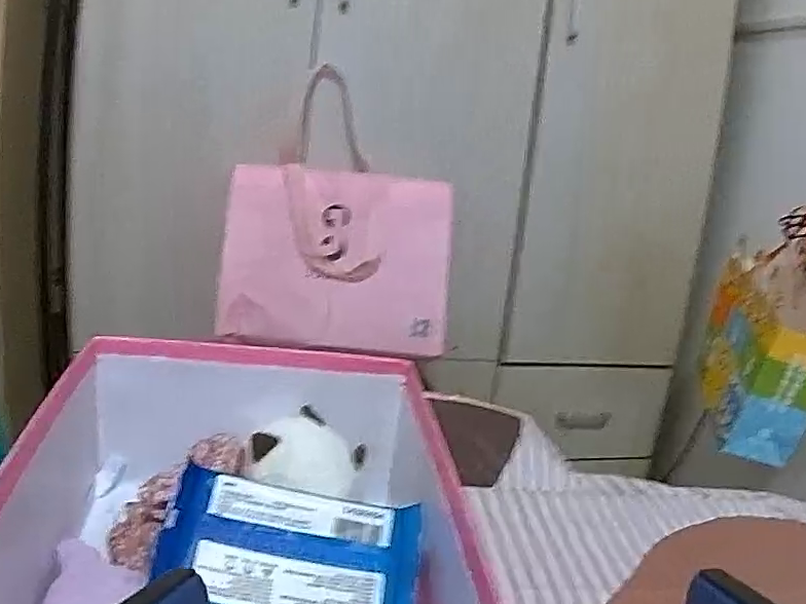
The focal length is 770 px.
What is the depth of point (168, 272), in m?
1.095
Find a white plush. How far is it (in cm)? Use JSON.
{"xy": [296, 452], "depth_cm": 44.1}
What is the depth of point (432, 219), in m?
1.065
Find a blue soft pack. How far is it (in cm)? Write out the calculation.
Location: (307, 568)
Opposite edges: (159, 536), (414, 584)
Apparent size = sqrt((414 - 159)^2 + (584 - 536)^2) = 259 px
True size ≈ 12.5 cm
Depth = focal length * true size / apparent size = 770 * 12.5 / 259 = 37.2 cm
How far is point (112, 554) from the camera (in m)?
0.395
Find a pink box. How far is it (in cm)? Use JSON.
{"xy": [136, 401], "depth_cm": 46.3}
